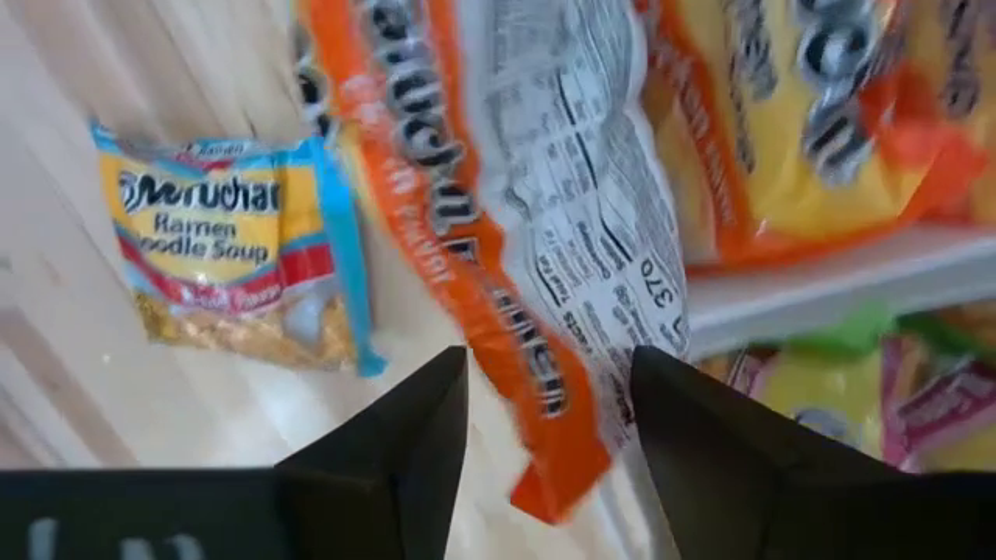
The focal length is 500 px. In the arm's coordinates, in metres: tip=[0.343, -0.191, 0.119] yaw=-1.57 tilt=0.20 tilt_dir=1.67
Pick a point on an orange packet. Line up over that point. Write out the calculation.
Orange packet: pixel (529, 266)
Going straight down, the gripper lands at: (550, 367)
Gap right in the image ≈ -0.005 m
Gap up in the image ≈ 0.024 m
Image right, in the arm's axes = (cos(yaw), sin(yaw)) = (cos(-1.57), sin(-1.57)) = (0.001, -1.000)
Image up, in the arm's axes = (-sin(yaw), cos(yaw)) = (1.000, 0.001)
Move = gap right · image right + gap up · image up = -0.005 · (0.001, -1.000) + 0.024 · (1.000, 0.001) = (0.024, 0.005) m
Target = tip + move = (0.343, -0.191) + (0.024, 0.005) = (0.367, -0.186) m
Distance to move = √(0.024² + 0.005²) = 0.025 m
Lined up before the move (within 0.02 m)? 0.025 ≥ 0.02, so no
